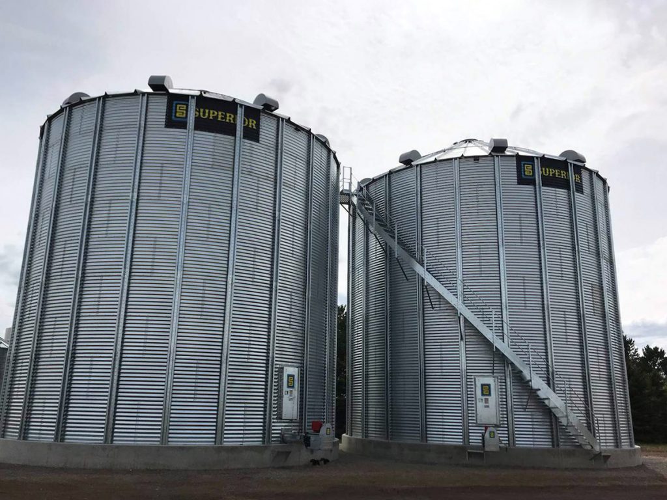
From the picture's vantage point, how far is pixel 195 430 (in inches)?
789

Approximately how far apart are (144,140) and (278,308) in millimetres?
8121

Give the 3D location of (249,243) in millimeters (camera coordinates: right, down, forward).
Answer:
(-3183, -258, 22531)

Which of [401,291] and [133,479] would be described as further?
[401,291]

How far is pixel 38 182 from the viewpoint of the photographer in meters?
24.3

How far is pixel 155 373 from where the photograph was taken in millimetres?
20141

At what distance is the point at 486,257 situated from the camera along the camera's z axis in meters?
26.2

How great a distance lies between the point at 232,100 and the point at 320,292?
28.3 ft

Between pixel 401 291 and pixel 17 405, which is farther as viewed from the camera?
pixel 401 291

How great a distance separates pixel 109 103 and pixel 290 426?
14261 millimetres

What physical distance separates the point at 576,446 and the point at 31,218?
77.7 ft

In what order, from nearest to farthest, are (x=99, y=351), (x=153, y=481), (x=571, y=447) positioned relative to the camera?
(x=153, y=481) < (x=99, y=351) < (x=571, y=447)

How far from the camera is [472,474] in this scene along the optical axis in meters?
20.9

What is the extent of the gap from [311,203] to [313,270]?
2.86 meters

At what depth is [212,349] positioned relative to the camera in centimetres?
2091

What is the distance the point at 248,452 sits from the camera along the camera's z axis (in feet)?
67.1

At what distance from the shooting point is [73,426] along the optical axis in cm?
1978

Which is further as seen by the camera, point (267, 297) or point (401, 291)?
point (401, 291)

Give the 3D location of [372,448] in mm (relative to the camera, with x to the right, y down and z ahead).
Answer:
(1808, 9098, 27391)

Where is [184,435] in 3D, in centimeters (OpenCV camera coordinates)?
(-495, 619, 1988)

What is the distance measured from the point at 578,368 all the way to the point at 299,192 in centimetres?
1389

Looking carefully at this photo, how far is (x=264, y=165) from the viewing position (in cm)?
2380

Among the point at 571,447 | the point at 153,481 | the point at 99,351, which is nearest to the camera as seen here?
the point at 153,481
